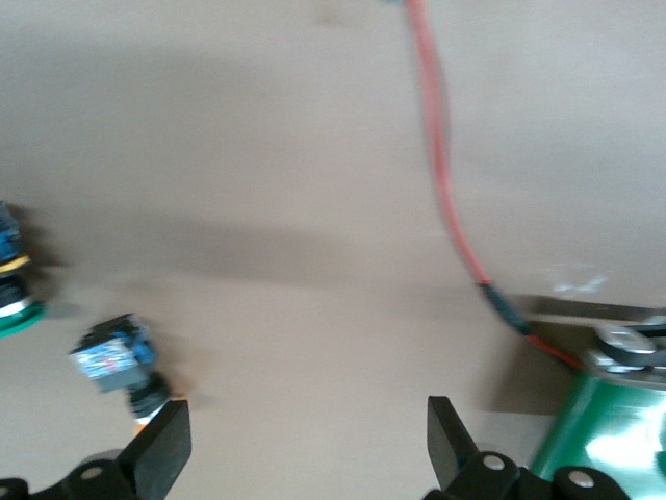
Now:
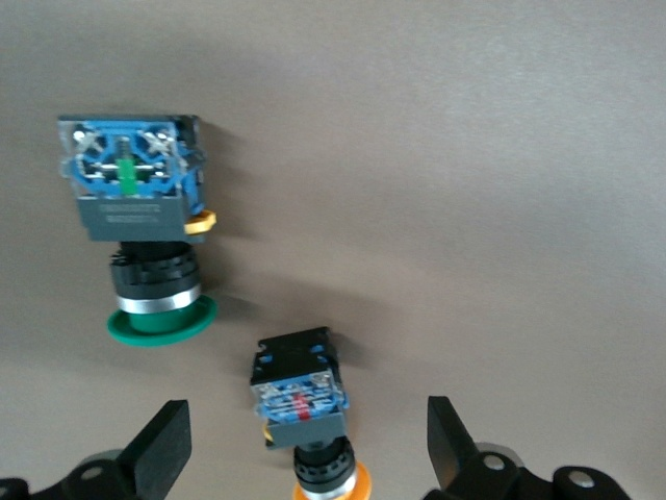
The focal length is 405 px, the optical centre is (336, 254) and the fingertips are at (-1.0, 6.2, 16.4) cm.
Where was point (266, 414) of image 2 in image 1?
[87, 371]
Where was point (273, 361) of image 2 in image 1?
[91, 339]
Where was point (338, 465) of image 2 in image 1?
[151, 398]
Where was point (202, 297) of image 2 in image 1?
[35, 304]
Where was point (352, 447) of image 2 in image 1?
[167, 382]
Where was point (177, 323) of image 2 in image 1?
[7, 324]
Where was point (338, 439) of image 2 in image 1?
[151, 382]
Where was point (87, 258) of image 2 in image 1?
out of view
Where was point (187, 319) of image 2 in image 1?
[18, 320]
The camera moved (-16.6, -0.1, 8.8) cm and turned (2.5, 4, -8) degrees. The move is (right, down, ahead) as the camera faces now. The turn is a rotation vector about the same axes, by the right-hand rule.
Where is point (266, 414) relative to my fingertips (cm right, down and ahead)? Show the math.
Match in image 1: (87, 371)
Lens distortion: small
Corrected for the turn = (87, 371) rotated by (-2.5, -4, 8) degrees = (27, 356)
Disparity in x = 27 − 266 = -239 px
Pixels from centre = 27 − 336 = -309 px
Depth = (focal length × move right − pixels from centre × move ahead) ÷ disparity = (405 × (-16.6) − (-309) × 8.8) ÷ (-239) = (-6723 − (-2719.2)) ÷ (-239) = -4003.8 ÷ (-239) = 16.8 cm
Right of the camera = (x − centre x) × depth ÷ focal length = (266 − 336) × 16.8 ÷ 405 = -2.9 cm
Down from the camera = (y − centre y) × depth ÷ focal length = (414 − 254) × 16.8 ÷ 405 = 6.6 cm
From the fingertips = (right, down, depth) − fingertips = (-2.9, 6.6, 16.8) − (-1.0, 6.2, 16.4) = (-1.9, 0.4, 0.4) cm
Between the fingers? yes
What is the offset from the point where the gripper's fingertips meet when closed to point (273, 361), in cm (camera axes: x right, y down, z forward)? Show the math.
Match in image 1: (91, 339)
Lens distortion: small
Corrected for the turn = (91, 339) rotated by (-2.5, -4, 8) degrees = (37, 323)
Disparity in x = 37 − 273 = -236 px
Pixels from centre = 37 − 336 = -299 px
Depth = (focal length × move right − pixels from centre × move ahead) ÷ disparity = (405 × (-16.6) − (-299) × 8.8) ÷ (-236) = (-6723 − (-2631.2)) ÷ (-236) = -4091.8 ÷ (-236) = 17.3 cm
Right of the camera = (x − centre x) × depth ÷ focal length = (273 − 336) × 17.3 ÷ 405 = -2.7 cm
Down from the camera = (y − centre y) × depth ÷ focal length = (361 − 254) × 17.3 ÷ 405 = 4.6 cm
From the fingertips = (right, down, depth) − fingertips = (-2.7, 4.6, 17.3) − (-1.0, 6.2, 16.4) = (-1.7, -1.6, 0.9) cm
Between the fingers? maybe
